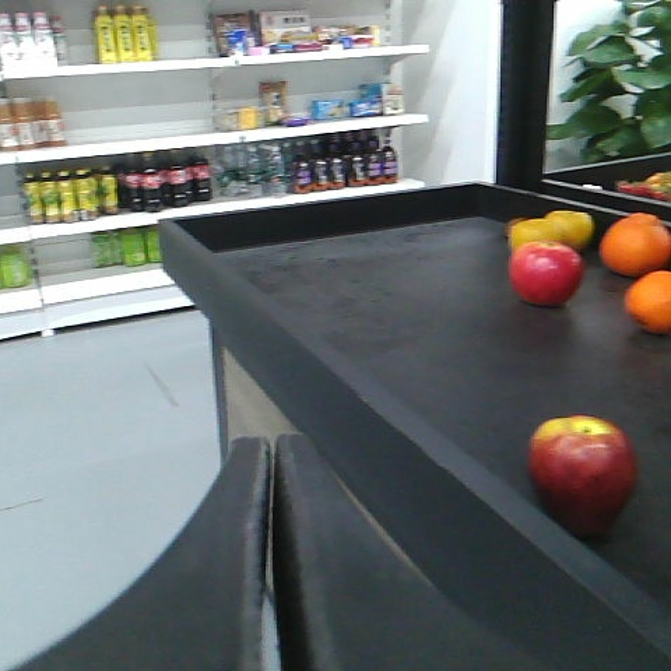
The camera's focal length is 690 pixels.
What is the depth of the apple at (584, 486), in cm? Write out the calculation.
Physical span ≈ 8.8 cm
Opposite edges: (576, 415), (591, 535)
Span in pixels = √((591 - 576)² + (535 - 415)²) = 121 px
Depth = focal length · physical span / span in pixels = 690 · 8.8 / 121 = 50.2 cm
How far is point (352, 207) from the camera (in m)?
1.39
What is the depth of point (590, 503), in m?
0.50
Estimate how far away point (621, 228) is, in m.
1.06
